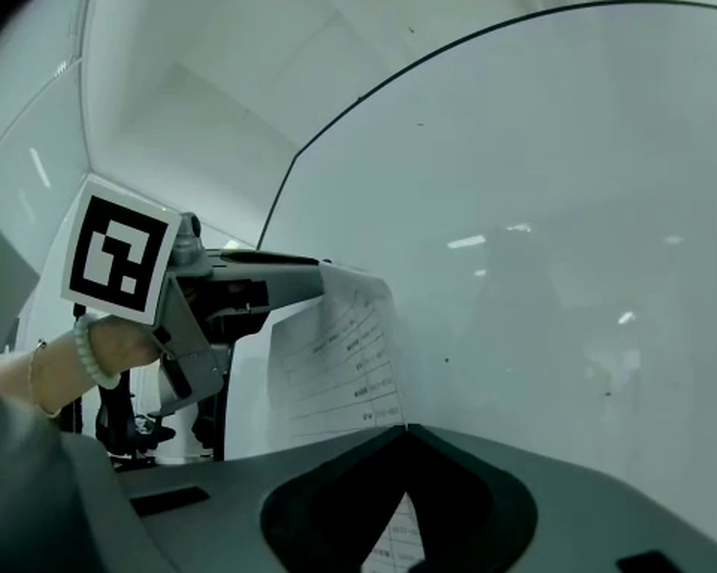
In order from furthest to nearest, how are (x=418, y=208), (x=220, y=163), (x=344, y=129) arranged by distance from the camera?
(x=220, y=163) → (x=344, y=129) → (x=418, y=208)

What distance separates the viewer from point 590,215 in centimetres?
7.6

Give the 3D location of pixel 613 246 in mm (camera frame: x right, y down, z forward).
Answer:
(116, -24, 64)

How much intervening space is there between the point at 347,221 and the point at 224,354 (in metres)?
0.174

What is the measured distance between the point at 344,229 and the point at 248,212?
2.795 metres

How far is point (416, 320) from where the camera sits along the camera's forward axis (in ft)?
0.437

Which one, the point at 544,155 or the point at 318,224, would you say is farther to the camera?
the point at 318,224

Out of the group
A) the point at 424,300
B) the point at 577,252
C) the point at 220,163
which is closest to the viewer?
the point at 577,252

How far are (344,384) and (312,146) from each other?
55.9 cm

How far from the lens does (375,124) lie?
1.020 ft

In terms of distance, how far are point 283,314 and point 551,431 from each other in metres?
0.286

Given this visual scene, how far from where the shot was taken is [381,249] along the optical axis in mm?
185

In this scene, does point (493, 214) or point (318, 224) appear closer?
point (493, 214)

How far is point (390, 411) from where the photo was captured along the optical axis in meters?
0.124

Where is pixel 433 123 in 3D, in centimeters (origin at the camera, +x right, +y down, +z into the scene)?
(7.1, -17.6, 20.6)

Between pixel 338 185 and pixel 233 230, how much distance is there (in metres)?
2.690

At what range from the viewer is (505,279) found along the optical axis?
10.2cm

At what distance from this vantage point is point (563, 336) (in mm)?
71

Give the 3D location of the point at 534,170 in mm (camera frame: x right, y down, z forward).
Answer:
(105, -77, 109)

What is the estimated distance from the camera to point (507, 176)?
122mm

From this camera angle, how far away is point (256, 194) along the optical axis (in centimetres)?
260.5

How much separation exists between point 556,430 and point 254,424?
0.323 metres

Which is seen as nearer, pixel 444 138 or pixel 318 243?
pixel 444 138
